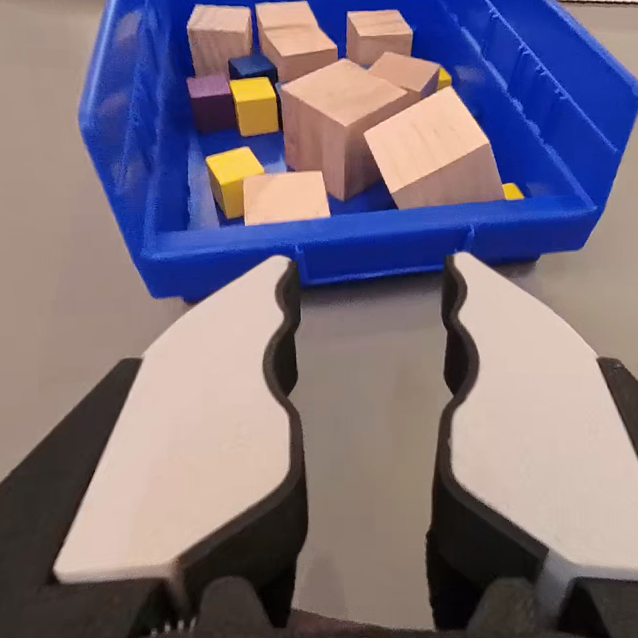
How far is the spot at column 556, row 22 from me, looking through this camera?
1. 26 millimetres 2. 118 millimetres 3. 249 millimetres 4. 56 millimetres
3
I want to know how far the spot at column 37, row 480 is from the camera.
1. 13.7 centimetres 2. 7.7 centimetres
2
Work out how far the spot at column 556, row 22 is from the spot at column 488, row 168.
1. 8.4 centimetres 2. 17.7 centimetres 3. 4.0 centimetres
1
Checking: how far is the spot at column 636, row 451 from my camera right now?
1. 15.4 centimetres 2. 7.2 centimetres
2
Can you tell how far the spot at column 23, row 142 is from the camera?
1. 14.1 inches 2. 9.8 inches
1
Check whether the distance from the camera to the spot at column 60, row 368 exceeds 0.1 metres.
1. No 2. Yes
2
